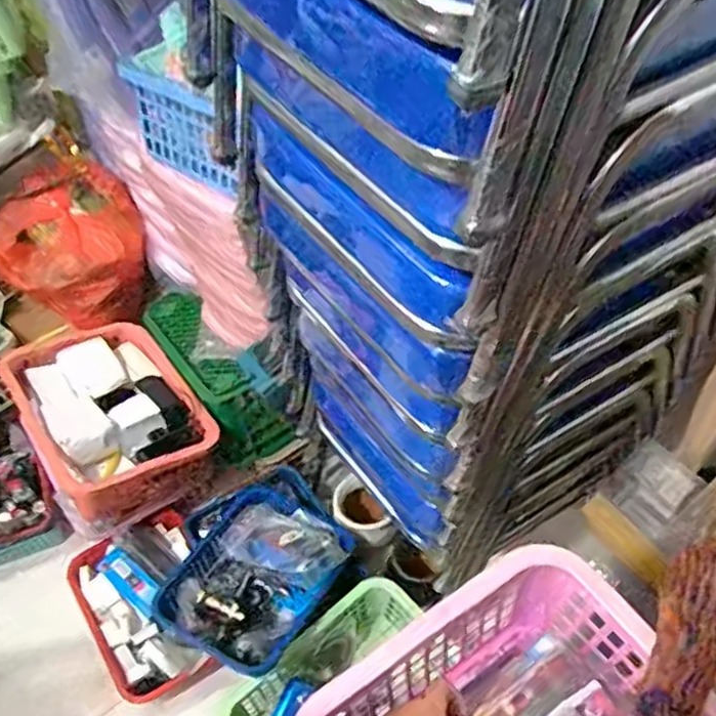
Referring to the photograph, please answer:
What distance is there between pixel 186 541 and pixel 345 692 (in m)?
1.027

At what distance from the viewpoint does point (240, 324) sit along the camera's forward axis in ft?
4.925

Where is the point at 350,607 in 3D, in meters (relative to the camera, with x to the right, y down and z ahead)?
(-0.014, 0.486, 1.347)

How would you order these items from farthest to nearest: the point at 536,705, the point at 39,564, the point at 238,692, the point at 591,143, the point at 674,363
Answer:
1. the point at 39,564
2. the point at 238,692
3. the point at 674,363
4. the point at 536,705
5. the point at 591,143

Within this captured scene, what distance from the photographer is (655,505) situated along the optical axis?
3.774 ft

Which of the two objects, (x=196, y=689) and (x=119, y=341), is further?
(x=119, y=341)

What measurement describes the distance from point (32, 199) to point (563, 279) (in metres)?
1.439

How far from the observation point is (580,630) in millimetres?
641

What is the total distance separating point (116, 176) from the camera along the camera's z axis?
167.2 centimetres

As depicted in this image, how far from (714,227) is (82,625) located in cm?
135.1

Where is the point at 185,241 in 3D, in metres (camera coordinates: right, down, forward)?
(-0.381, -0.251, 1.608)

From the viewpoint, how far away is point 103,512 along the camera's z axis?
4.696ft

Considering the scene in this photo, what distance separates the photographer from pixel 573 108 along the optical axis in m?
0.449

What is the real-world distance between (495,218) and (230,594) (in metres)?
1.025

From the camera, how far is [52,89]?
4.925ft

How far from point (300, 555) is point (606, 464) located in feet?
1.858

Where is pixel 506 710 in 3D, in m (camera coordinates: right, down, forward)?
(0.125, 0.297, 0.582)

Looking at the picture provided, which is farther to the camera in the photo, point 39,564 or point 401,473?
point 39,564

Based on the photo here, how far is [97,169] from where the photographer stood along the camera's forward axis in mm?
1662

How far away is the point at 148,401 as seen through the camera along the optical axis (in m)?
1.446

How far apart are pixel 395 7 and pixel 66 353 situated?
47.71 inches

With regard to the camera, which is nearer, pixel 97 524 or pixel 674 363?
pixel 674 363

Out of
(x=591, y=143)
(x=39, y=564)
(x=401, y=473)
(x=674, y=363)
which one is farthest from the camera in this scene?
(x=39, y=564)
